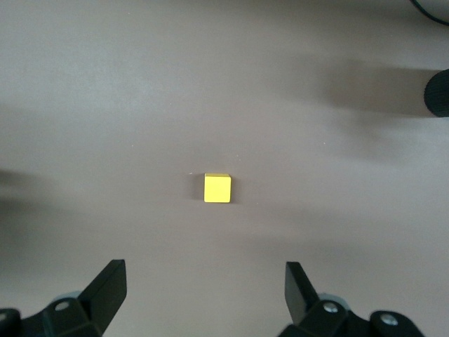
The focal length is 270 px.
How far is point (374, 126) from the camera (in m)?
0.561
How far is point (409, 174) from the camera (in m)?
0.574
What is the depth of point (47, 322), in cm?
9.9
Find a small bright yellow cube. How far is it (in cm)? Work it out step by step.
Pixel: (217, 182)
Endpoints: (217, 173), (217, 202)
Apparent size = 202 − 173 = 29 px
Actual size ≈ 5.5 cm
Distance = focal length × actual size / apparent size = 270 × 5.5 / 29 = 51.2 cm
